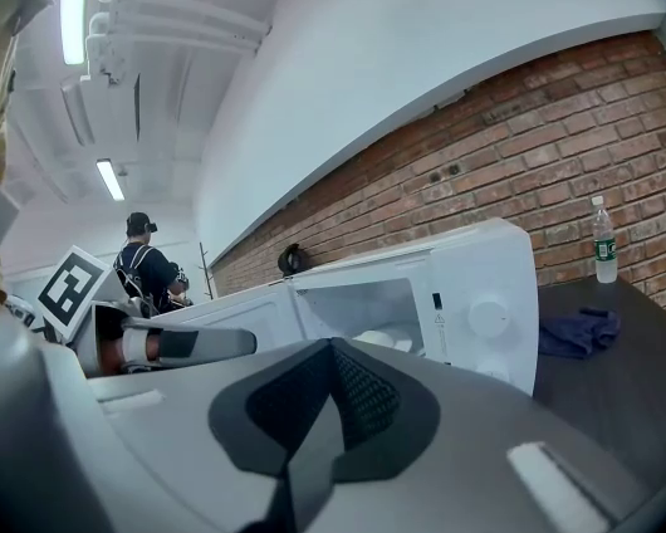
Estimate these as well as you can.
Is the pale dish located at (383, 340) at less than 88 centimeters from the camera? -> yes
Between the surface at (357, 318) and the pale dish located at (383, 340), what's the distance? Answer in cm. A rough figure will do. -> 23 centimeters
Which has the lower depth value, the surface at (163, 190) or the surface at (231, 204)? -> the surface at (231, 204)
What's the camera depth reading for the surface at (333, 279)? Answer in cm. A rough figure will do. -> 34 centimeters
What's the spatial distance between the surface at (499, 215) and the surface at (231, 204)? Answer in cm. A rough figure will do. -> 200 centimeters
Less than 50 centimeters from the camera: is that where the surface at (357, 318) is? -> no
